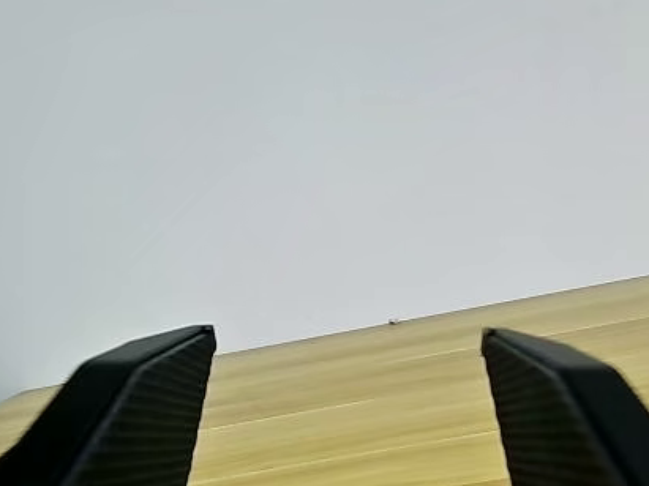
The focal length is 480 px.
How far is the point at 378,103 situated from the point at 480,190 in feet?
0.67

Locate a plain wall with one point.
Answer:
(324, 71)

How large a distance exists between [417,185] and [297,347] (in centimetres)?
31.1

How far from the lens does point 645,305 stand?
0.61 meters

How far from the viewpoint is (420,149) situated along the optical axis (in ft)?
2.42

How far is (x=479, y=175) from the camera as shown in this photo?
2.418 ft

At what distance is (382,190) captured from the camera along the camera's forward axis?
0.75 m

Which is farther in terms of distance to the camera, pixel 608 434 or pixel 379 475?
pixel 379 475

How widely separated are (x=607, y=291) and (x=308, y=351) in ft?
1.52

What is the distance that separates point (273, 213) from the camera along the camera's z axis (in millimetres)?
756

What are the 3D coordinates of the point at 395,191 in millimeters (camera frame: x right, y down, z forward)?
(110, -78, 746)

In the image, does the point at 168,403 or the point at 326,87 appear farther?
the point at 326,87

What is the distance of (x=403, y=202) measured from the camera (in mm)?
747

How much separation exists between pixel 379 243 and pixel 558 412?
692 millimetres

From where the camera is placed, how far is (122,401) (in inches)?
2.50

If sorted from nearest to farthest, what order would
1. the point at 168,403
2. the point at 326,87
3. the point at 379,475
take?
the point at 168,403 < the point at 379,475 < the point at 326,87

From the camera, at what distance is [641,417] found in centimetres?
6.0

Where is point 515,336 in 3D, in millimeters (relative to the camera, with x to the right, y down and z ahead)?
(37, 18, 90)
